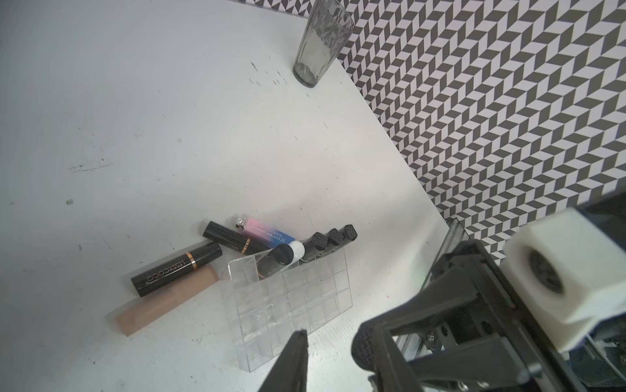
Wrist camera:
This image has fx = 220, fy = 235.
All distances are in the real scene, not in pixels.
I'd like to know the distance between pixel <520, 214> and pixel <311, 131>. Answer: 0.561 m
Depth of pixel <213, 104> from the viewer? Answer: 0.360 m
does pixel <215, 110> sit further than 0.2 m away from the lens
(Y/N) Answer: Y
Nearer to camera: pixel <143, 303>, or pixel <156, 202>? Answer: Pixel <143, 303>
